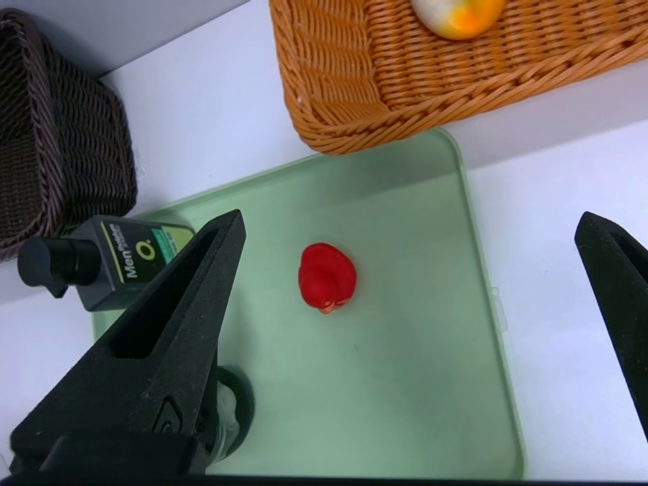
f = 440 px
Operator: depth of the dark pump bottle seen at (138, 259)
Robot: Close to 13.5in.
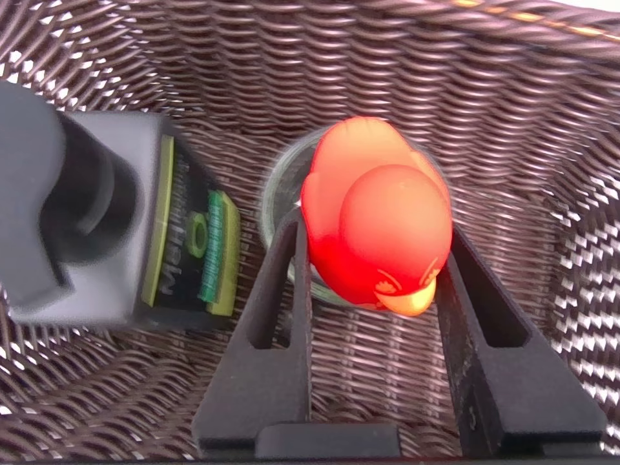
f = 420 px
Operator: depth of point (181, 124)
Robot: Close to 9.4in.
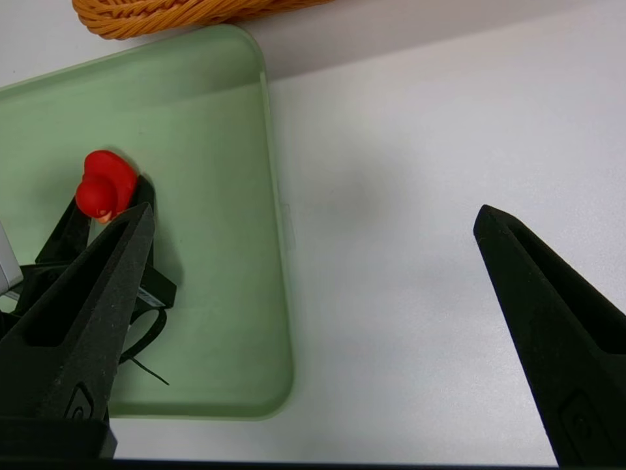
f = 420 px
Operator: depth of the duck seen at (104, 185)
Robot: Close to 10.9in.
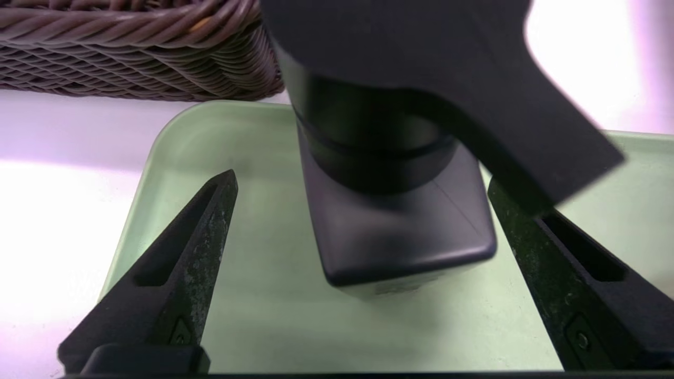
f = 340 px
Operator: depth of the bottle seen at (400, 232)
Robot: Close to 2.5in.
